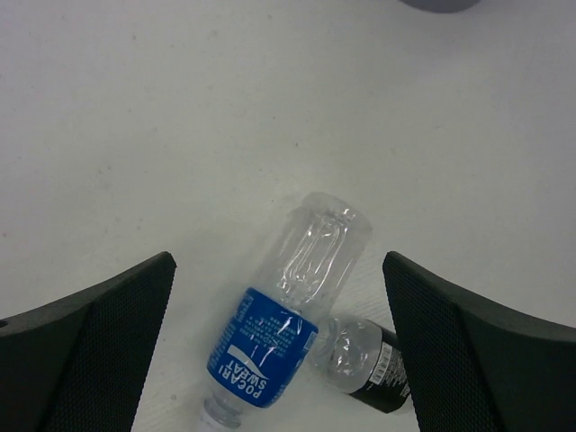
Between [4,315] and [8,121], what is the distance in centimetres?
15.8

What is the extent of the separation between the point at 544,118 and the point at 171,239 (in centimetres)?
43.4

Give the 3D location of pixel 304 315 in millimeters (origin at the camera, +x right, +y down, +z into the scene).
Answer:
(10, 87, 315)

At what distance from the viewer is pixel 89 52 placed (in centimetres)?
31.1

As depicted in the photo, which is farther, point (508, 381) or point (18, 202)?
point (18, 202)

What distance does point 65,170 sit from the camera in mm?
294

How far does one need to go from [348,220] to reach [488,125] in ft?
0.660

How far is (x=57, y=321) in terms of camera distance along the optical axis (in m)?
0.077

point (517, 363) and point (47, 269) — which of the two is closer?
point (517, 363)

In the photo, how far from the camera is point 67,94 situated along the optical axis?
0.992 feet

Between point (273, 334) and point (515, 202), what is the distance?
30.5cm

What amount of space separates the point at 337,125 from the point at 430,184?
0.115m

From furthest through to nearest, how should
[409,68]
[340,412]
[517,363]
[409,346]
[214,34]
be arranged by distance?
[409,68] → [214,34] → [340,412] → [409,346] → [517,363]

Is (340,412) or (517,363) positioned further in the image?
(340,412)

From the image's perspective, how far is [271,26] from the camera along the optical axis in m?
0.351

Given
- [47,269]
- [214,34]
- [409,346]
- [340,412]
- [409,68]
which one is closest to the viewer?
[409,346]

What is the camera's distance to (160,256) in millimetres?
140

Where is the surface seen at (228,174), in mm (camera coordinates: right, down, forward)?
(-60, -41, 321)

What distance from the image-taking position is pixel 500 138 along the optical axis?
1.275 ft

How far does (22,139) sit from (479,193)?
1.425ft

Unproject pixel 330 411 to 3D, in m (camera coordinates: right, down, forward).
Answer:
(0.033, 0.172, 0.310)

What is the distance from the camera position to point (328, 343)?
26.7 cm

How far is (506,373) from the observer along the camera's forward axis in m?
0.069
